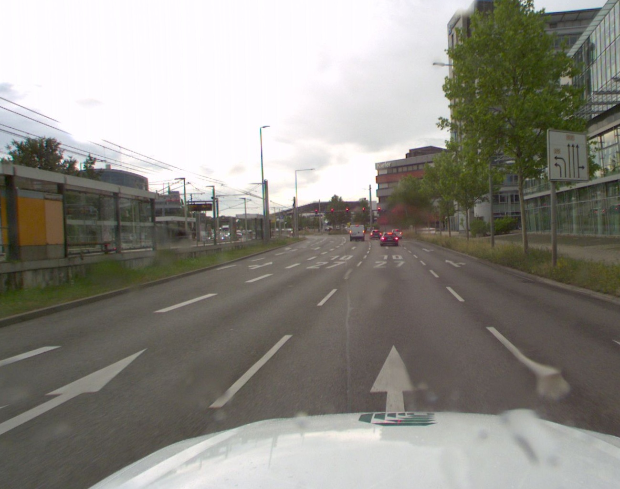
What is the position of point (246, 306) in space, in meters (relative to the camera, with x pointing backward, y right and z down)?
(-10.84, -1.33, 1.37)

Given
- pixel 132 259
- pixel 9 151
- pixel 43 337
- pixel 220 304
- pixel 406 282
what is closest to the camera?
pixel 43 337

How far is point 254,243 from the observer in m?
47.4

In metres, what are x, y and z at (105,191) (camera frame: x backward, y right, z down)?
(-19.32, -7.56, -2.00)

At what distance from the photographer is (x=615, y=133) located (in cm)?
2809

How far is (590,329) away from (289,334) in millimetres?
4714

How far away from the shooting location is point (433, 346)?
6.11 m

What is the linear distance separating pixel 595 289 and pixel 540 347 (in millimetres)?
5703

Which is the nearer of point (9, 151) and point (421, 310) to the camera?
point (421, 310)

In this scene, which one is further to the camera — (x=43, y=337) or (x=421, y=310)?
(x=421, y=310)

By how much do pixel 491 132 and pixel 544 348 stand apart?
13.2m

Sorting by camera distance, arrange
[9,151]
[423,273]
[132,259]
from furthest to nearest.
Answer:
[9,151]
[132,259]
[423,273]

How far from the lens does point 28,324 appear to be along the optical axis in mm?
9733

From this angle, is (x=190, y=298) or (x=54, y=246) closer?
(x=190, y=298)

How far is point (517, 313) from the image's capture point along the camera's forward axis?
27.0 feet

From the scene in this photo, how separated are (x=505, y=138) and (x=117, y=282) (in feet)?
50.7

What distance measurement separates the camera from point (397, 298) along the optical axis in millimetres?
11045

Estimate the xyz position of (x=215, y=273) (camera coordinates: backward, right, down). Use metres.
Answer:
(-20.38, -3.74, 1.19)

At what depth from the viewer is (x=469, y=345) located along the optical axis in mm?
6108

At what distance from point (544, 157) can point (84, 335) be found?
1412cm

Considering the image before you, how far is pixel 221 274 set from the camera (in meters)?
19.7

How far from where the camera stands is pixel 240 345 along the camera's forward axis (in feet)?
22.3

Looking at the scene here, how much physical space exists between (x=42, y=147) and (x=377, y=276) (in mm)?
51415
